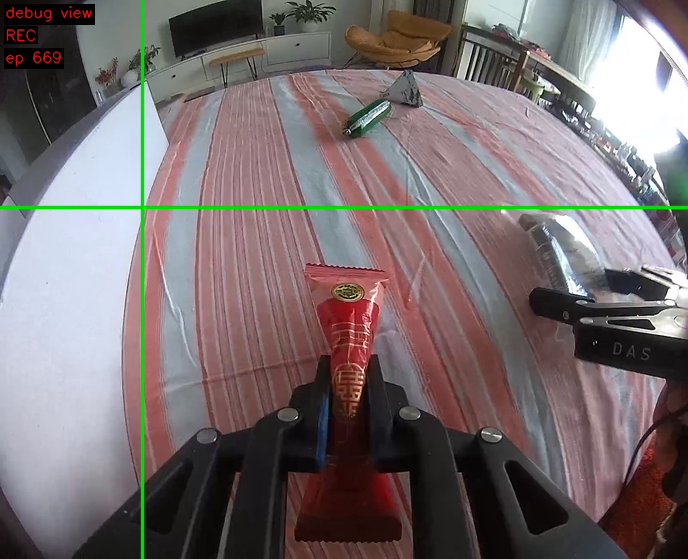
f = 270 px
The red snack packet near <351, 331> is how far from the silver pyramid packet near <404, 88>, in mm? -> The distance is about 336 millimetres.
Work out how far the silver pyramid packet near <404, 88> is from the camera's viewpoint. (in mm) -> About 265 millimetres.
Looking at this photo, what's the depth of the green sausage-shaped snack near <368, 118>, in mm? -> Roughly 219 millimetres.
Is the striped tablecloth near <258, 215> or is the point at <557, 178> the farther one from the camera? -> The point at <557, 178>, I'd say.
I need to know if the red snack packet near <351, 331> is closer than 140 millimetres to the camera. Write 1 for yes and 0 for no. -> 1
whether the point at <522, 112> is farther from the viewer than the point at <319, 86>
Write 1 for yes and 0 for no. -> 1
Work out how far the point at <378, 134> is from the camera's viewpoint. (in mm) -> Roughly 235 millimetres.
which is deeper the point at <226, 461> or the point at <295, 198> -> I think the point at <295, 198>.
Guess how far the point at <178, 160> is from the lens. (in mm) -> Its depth is about 214 millimetres.
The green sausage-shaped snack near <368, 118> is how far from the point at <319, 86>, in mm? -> approx 182 millimetres
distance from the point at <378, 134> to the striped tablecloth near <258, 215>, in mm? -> ~156 millimetres
